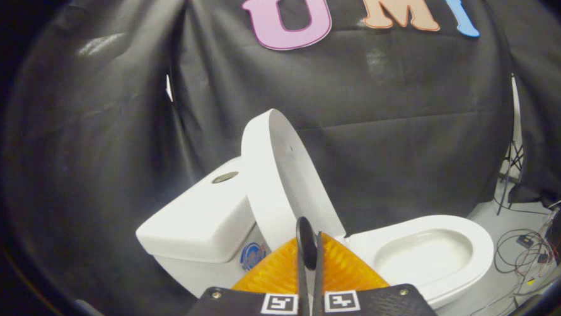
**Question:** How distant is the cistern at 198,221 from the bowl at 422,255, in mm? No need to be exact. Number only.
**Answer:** 558

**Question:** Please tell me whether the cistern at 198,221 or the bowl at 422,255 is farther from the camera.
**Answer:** bowl

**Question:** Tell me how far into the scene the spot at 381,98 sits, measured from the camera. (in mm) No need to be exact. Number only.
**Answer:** 621

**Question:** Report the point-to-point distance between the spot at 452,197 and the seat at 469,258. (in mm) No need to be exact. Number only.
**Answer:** 521

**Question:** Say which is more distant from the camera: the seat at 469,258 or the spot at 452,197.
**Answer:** spot at 452,197

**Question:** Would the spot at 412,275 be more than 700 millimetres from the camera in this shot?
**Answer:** No.

